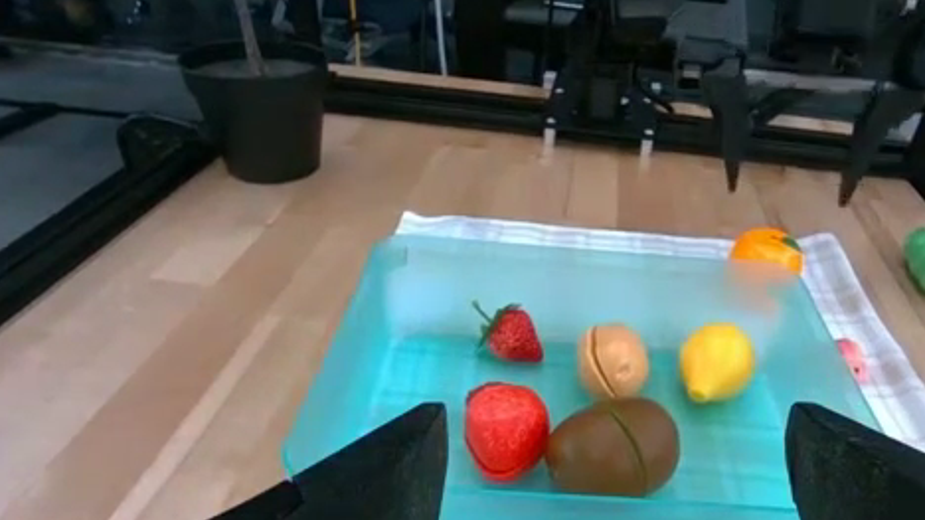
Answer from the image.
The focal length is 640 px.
Measured sideways from the fingers, the position of the strawberry @ (508, 331) is 1.4 inches to the left.
The sideways correction needed to align the end effector with the red fruit @ (508, 416) is 1.2 inches to the left.
Ignoring sideways offset, the strawberry @ (508, 331) is ahead of the fingertips along the approach axis by 10.4 inches.
Looking down the gripper's axis, the fingertips are behind the red fruit @ (508, 416) by 7.0 inches.
I need to move sideways to line up with the lemon, and the move is 3.3 inches to the right.
The fingertips would draw level with the lemon after a forward move of 9.5 inches.
